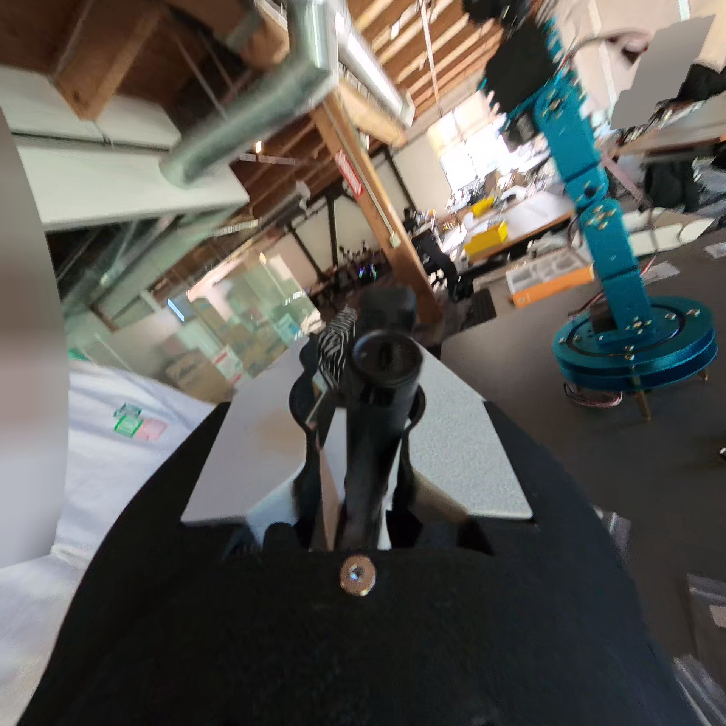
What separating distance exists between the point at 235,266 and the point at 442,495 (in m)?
3.725

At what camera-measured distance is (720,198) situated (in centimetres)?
259.3

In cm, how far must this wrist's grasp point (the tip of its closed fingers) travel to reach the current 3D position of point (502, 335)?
48.9

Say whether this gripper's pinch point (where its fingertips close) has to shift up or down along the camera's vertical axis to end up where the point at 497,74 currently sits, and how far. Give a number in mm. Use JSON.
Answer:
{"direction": "up", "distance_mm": 211}

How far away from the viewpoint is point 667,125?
8.192 feet

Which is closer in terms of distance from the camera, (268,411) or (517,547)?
(517,547)

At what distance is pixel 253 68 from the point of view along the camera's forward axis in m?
2.311

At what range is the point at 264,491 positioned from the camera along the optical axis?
67mm

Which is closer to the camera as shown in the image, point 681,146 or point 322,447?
point 322,447

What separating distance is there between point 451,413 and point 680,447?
0.302 metres

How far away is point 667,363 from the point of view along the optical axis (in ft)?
0.840

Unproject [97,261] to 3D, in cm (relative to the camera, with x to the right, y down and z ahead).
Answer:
(-305.8, -116.6, 351.1)

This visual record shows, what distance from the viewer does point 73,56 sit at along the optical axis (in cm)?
212.4

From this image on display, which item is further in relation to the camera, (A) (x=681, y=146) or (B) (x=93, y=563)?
(A) (x=681, y=146)

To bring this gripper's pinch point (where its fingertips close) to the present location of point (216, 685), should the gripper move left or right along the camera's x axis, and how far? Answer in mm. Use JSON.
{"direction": "left", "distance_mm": 18}

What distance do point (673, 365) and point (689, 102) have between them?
14.867 ft

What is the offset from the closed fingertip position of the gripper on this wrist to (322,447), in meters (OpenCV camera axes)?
(-0.026, 0.071, 0.055)

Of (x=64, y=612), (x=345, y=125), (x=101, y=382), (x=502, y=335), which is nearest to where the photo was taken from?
(x=64, y=612)

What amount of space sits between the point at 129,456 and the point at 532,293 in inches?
56.12

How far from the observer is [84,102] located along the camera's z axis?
7.385 feet

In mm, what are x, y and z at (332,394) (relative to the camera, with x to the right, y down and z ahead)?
(-25, 26, 254)

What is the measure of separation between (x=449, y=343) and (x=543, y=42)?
48.1cm

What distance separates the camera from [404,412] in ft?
0.317

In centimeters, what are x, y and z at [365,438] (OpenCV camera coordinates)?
(0.1, 2.6, 10.3)

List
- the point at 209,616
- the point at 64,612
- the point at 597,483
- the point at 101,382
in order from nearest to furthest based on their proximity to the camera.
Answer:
the point at 209,616, the point at 64,612, the point at 597,483, the point at 101,382

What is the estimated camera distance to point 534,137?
0.238 metres

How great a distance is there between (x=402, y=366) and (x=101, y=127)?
365.7 cm
